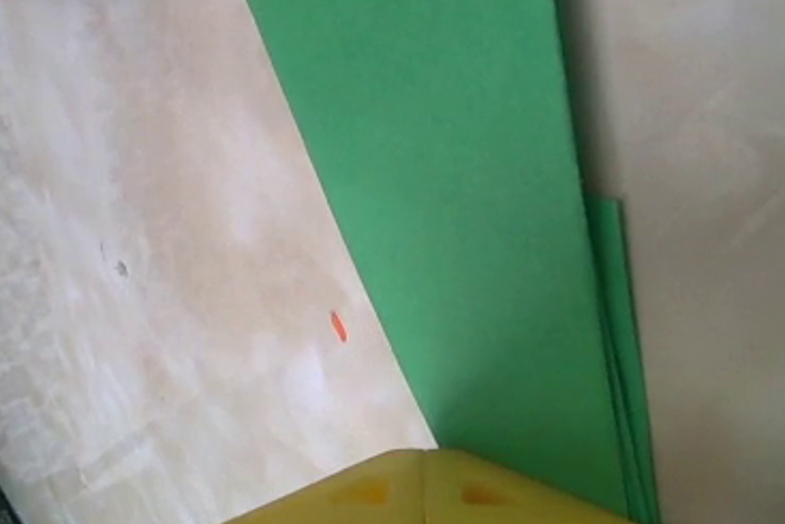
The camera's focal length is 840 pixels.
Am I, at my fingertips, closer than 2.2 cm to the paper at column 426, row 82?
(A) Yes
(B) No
B
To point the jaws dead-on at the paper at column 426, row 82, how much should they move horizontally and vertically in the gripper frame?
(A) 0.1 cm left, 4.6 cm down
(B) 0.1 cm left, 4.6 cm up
B
